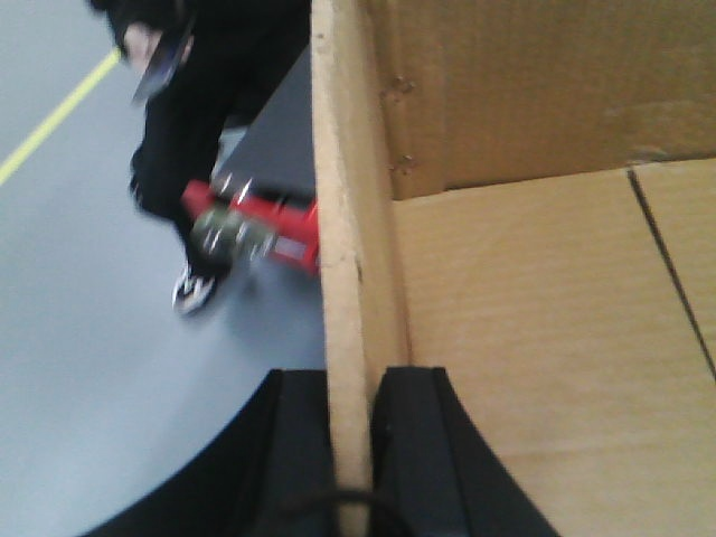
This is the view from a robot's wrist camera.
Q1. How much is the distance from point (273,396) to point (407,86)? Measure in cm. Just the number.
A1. 20.7

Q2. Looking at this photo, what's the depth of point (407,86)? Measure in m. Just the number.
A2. 0.269

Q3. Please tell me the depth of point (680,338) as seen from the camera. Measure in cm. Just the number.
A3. 28.4

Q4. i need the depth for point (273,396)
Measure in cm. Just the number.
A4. 9.5

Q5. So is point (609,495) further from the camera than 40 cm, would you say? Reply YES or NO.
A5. NO

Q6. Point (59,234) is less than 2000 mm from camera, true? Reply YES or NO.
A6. YES

